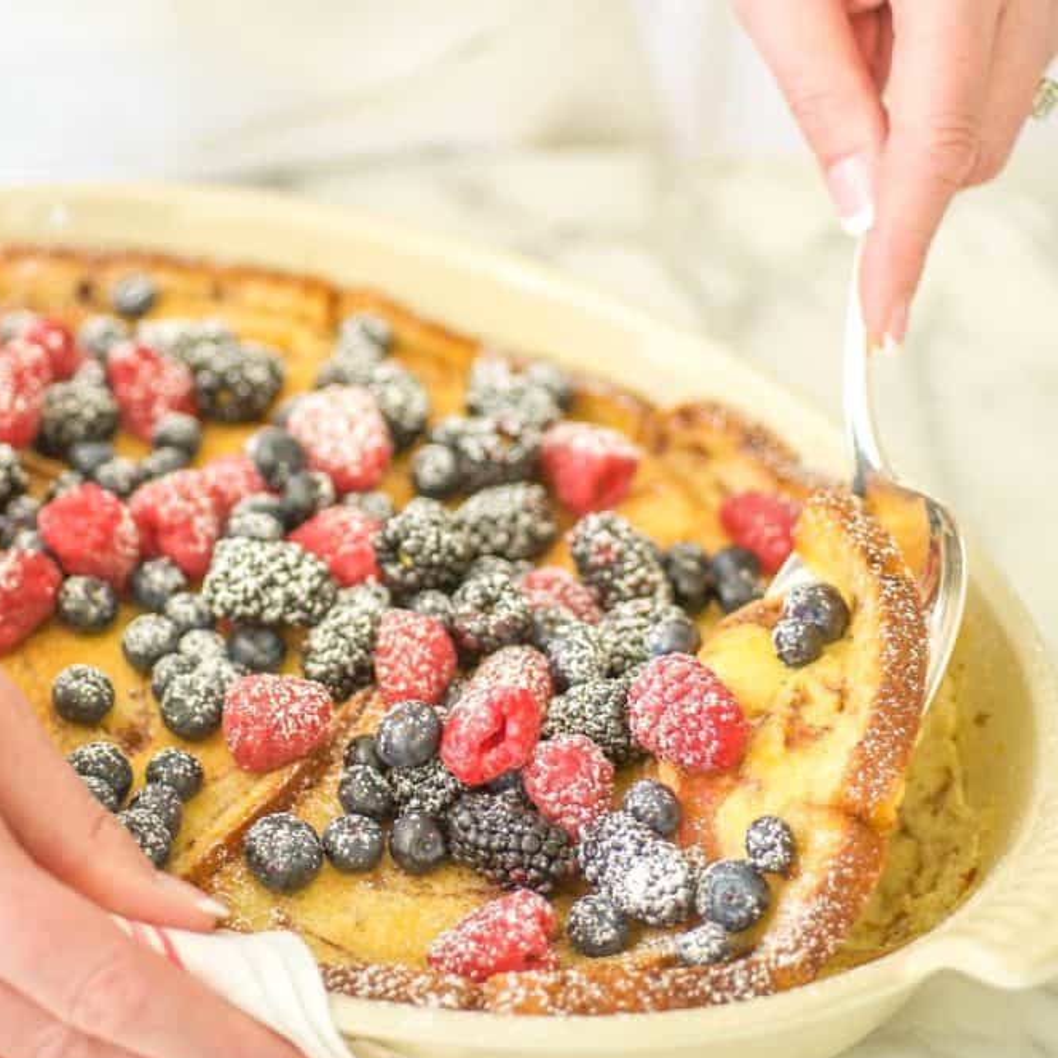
the blackberry at (267, 583) major axis length: 2.7 centimeters
depth at the blueberry at (283, 852): 46.2 centimeters
width of the blackberry at (267, 583) in scene: 1.8 centimeters
the blueberry at (283, 852) aperture needed: 1.6 centimeters
